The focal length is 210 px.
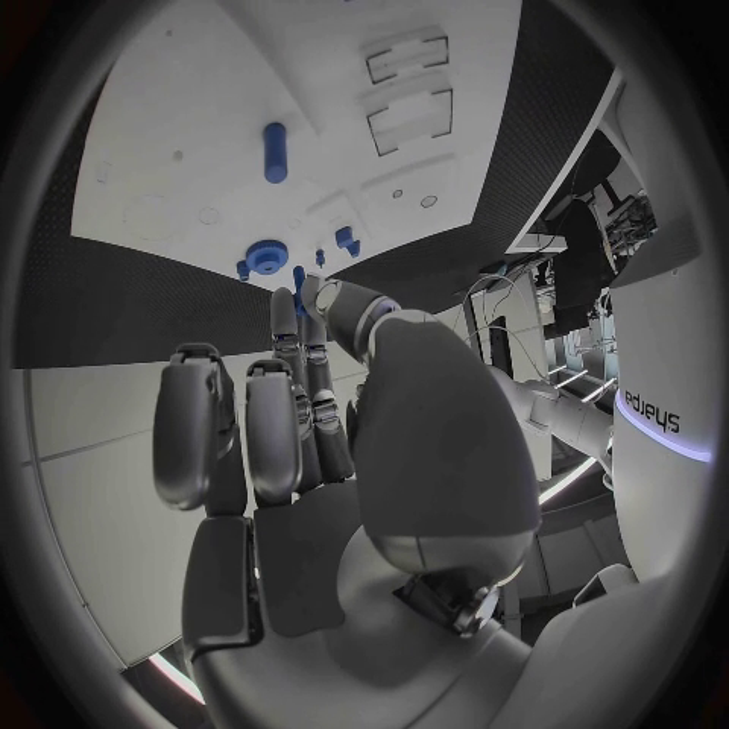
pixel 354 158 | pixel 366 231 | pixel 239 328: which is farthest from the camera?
pixel 239 328

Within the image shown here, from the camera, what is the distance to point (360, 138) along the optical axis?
138 mm

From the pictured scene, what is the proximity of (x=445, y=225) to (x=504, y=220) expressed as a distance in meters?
0.149

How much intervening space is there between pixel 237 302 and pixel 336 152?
33.1 cm

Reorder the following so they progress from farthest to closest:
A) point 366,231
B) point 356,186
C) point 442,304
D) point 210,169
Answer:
point 442,304, point 366,231, point 356,186, point 210,169

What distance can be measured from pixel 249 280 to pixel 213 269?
0.074 m

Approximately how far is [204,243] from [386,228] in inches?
9.75

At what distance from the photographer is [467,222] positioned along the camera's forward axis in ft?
0.977

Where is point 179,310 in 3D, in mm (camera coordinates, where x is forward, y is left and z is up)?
(297, 347, 79)

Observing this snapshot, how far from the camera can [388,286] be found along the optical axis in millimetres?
561

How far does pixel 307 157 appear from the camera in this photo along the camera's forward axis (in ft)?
0.468

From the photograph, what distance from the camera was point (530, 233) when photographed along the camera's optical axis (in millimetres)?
458

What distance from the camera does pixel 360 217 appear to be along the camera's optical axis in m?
0.241

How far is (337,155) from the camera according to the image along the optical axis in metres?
0.150

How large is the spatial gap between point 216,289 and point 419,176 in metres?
0.340

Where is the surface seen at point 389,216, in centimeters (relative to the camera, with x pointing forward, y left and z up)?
(25.2, -4.0, 16.0)

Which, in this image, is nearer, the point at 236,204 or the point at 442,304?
the point at 236,204

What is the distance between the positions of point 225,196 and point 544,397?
0.625 metres

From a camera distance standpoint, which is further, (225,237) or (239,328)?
(239,328)

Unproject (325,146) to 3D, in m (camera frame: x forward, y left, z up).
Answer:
(0.138, 0.030, 0.149)

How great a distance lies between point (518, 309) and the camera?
1.130 metres

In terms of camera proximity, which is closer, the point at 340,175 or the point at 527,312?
the point at 340,175

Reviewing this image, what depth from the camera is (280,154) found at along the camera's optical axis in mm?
98
